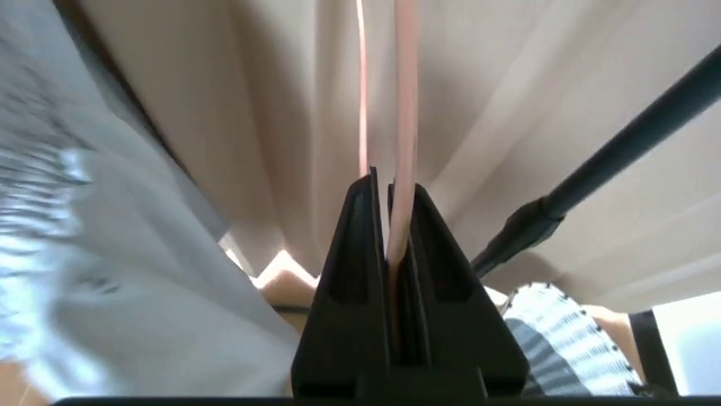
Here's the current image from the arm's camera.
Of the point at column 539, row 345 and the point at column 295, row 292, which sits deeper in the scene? the point at column 295, row 292
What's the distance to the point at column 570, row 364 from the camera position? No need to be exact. around 29 inches
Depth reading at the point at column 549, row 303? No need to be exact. around 28 inches
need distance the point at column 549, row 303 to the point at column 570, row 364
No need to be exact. around 5 inches
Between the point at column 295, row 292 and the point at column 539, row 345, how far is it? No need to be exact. around 24 inches
